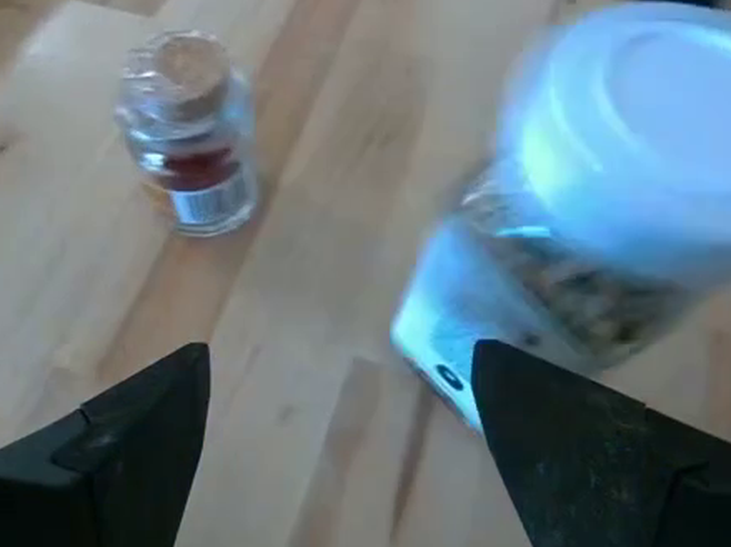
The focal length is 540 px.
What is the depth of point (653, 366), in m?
0.167
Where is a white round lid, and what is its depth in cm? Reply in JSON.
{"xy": [661, 138], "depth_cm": 7.3}
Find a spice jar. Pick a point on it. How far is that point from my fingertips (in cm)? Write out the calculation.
Where the fingertips would meet: pixel (336, 369), depth: about 11.0 cm
Spice jar: pixel (185, 107), depth: about 14.5 cm
Ahead = object depth - fingertip depth = 14.5 - 11.0 = 3.5 cm
Right of the fingertips: about -3.7 cm
Down from the fingertips: about -6.4 cm
Total distance = sqrt(ahead^2 + right^2 + down^2) = sqrt(3.5^2 + (-3.7)^2 + (-6.4)^2) = 8.2 cm
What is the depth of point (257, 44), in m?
0.238
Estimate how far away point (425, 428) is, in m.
0.160
